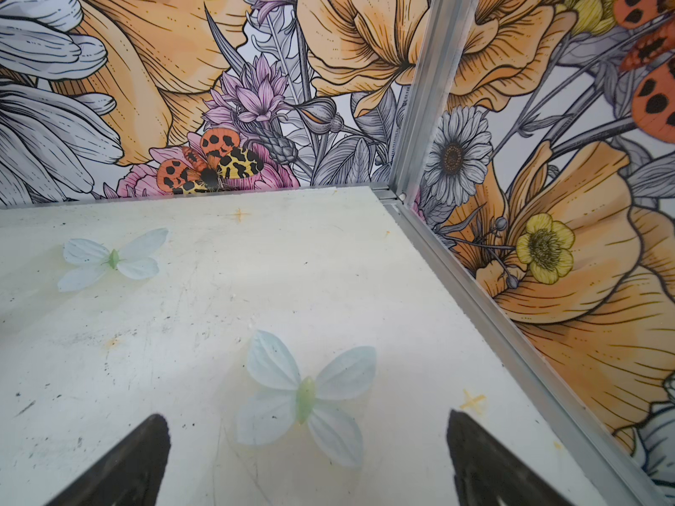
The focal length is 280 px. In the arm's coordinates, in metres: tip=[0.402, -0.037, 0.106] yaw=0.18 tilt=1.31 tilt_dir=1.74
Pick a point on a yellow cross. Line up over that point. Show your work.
Yellow cross: at (471, 403)
Going straight down, the gripper lands at: (296, 504)
Offset right in the image ≈ 0.129 m
Offset up in the image ≈ 0.056 m
Image right, in the arm's axes = (cos(yaw), sin(yaw)) = (cos(0.18), sin(0.18)) = (0.984, 0.179)
Image up, in the arm's axes = (-sin(yaw), cos(yaw)) = (-0.179, 0.984)
Move = offset right · image right + offset up · image up = 0.129 · (0.984, 0.179) + 0.056 · (-0.179, 0.984) = (0.117, 0.078) m
Target = tip + move = (0.402, -0.037) + (0.117, 0.078) = (0.519, 0.041) m
Length of the move = √(0.117² + 0.078²) = 0.141 m
Already lined up (within 0.02 m)? 0.141 ≥ 0.02, so no
